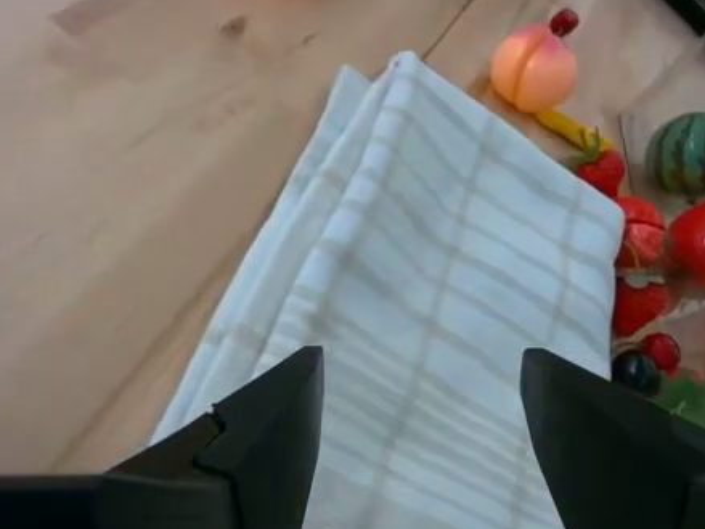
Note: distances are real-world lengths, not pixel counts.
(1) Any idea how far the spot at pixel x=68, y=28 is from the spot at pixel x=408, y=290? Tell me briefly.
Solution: Approximately 18.1 cm.
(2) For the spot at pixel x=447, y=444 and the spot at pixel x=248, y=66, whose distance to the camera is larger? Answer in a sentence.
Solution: It would be the spot at pixel x=248, y=66.
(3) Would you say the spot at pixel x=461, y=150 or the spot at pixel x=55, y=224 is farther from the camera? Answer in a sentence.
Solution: The farther one is the spot at pixel x=461, y=150.
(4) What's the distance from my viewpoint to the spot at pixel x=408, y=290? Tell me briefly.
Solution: Roughly 21.7 cm.
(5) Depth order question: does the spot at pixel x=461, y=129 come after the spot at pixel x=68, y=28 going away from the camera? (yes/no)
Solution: yes
